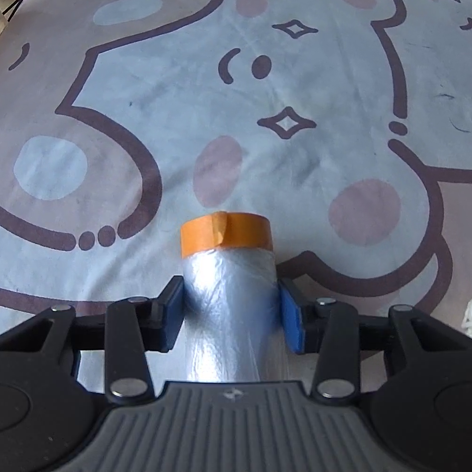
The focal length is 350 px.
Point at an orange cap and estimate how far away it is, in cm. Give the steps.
Location: (221, 229)
Edges: (180, 236), (269, 228)
Apparent size = sqrt((269 - 180)^2 + (236 - 228)^2) = 89 px
Actual size ≈ 3.7 cm
Distance = focal length * actual size / apparent size = 350 * 3.7 / 89 = 14.6 cm
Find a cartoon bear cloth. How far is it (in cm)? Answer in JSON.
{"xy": [362, 101], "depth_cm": 23.5}
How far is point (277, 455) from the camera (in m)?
0.04
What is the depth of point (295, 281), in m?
0.19
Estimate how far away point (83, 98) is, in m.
0.24
